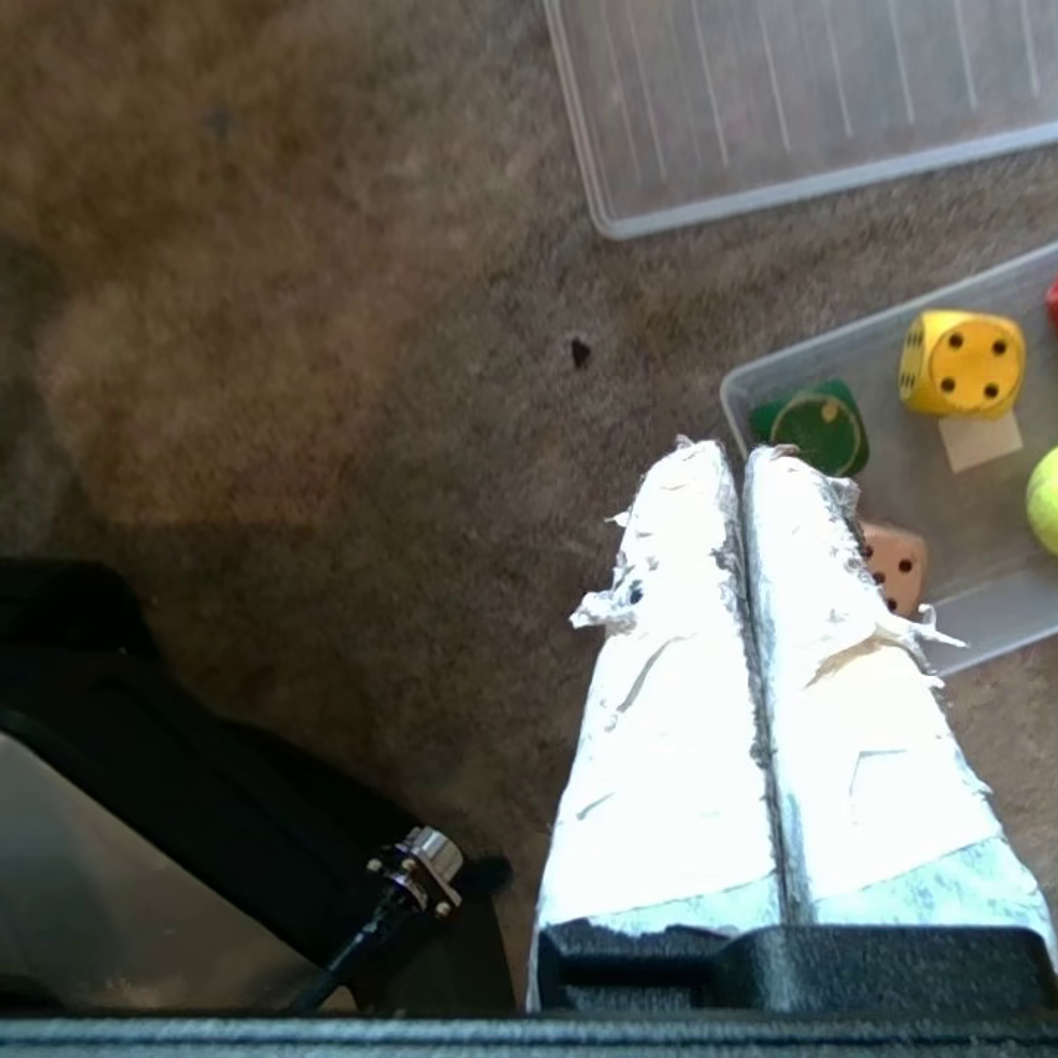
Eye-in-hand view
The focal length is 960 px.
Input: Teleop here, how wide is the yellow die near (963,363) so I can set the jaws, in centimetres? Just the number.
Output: 6
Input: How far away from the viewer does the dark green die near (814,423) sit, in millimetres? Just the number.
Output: 480
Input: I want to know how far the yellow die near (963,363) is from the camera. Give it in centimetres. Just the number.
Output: 47
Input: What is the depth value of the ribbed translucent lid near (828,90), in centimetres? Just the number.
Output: 51
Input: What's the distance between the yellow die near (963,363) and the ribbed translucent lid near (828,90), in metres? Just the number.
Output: 0.17
